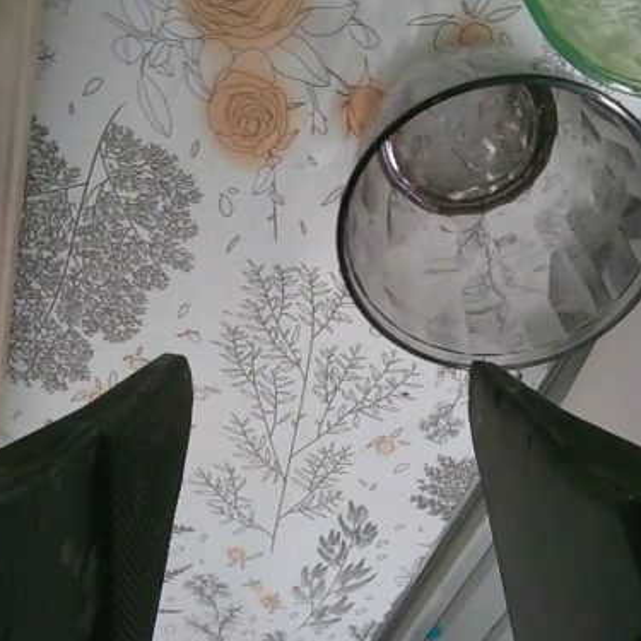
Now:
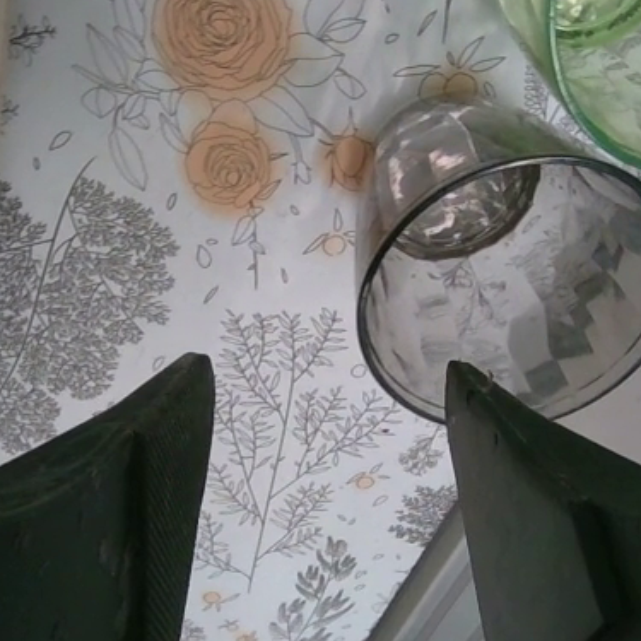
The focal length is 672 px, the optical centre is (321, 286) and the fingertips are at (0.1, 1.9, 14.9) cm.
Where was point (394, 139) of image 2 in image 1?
[403, 85]
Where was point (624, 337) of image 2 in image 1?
[621, 284]
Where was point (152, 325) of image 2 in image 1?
[178, 272]
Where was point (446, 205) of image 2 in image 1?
[461, 158]
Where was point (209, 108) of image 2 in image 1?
[229, 57]
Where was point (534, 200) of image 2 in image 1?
[551, 155]
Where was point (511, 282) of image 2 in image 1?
[525, 239]
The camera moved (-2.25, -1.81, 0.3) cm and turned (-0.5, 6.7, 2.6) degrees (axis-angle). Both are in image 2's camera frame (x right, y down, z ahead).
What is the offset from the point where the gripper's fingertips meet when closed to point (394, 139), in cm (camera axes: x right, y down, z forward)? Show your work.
Match in image 1: (403, 85)
Lens distortion: small
With the camera's turn undone = (403, 85) rotated by (0.5, -6.7, -2.6) degrees = (315, 78)
Shift in x = 315 - 394 = -79 px
Pixels from centre = 315 - 321 = -6 px
Depth = (focal length · move right - pixels from centre · move ahead) / shift = (672 · (-2.25) - (-6) · 0.3) / (-79) = (-1512 - (-1.8)) / (-79) = -1510.2 / (-79) = 19.1 cm
Right of the camera = (x - centre x) · depth / focal length = (394 - 321) · 19.1 / 672 = 2.1 cm
Down from the camera = (y - centre y) · depth / focal length = (139 - 286) · 19.1 / 672 = -4.2 cm
Offset = (right, down, depth) - fingertips = (2.1, -4.2, 19.1) - (0.1, 1.9, 14.9) = (2.0, -6.1, 4.2) cm
Is that point where the fingertips would close? no
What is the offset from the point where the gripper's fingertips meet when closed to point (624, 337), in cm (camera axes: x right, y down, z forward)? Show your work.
Match in image 1: (621, 284)
Lens distortion: small
With the camera's turn undone = (621, 284) rotated by (0.5, -6.7, -2.6) degrees = (531, 267)
Shift in x = 531 - 624 = -93 px
Pixels from centre = 531 - 321 = 210 px
Depth = (focal length · move right - pixels from centre · move ahead) / shift = (672 · (-2.25) - 210 · 0.3) / (-93) = (-1512 - 63) / (-93) = -1575 / (-93) = 16.9 cm
Right of the camera = (x - centre x) · depth / focal length = (624 - 321) · 16.9 / 672 = 7.6 cm
Down from the camera = (y - centre y) · depth / focal length = (337 - 286) · 16.9 / 672 = 1.3 cm
Offset = (right, down, depth) - fingertips = (7.6, 1.3, 16.9) - (0.1, 1.9, 14.9) = (7.5, -0.6, 2.0) cm
Is that point where the fingertips would close? no
